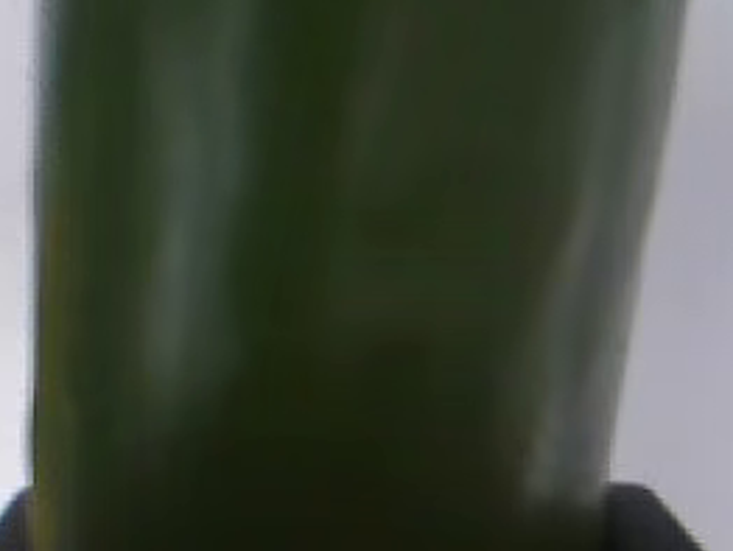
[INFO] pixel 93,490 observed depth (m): 0.092
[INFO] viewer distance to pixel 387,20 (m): 0.079
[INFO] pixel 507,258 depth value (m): 0.087
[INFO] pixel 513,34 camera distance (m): 0.082
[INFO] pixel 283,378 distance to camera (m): 0.085
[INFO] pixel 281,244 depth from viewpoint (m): 0.083
